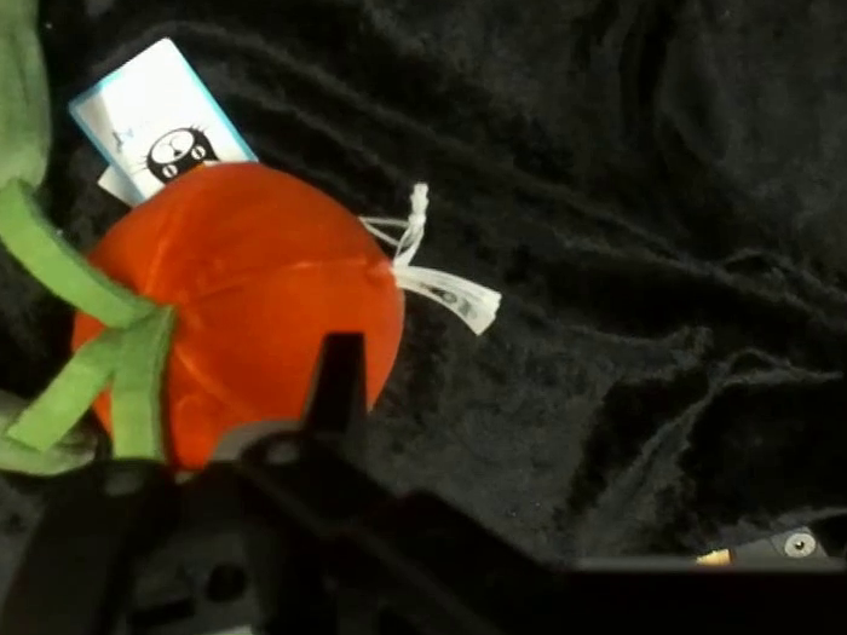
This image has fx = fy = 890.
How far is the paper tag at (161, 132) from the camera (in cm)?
24.3
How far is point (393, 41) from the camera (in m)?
0.23
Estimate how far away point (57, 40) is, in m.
0.23
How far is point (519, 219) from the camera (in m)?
0.25
